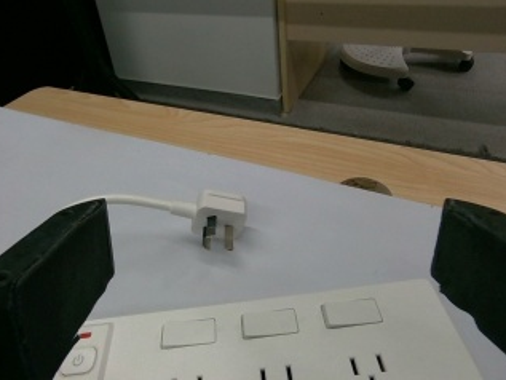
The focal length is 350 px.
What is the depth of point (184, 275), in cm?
24.5
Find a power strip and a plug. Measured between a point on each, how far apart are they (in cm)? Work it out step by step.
Power strip: at (374, 332), depth ≈ 17.6 cm
Plug: at (219, 219), depth ≈ 24.4 cm
Difference in the image plane ≈ 9.8 cm
Depth difference = 24.4 - 17.6 = 6.8 cm
Distance = sqrt(difference in the image plane^2 + depth difference^2) = sqrt(9.8^2 + 6.8^2) = 11.9 cm
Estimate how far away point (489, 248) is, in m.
0.076
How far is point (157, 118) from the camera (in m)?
0.454
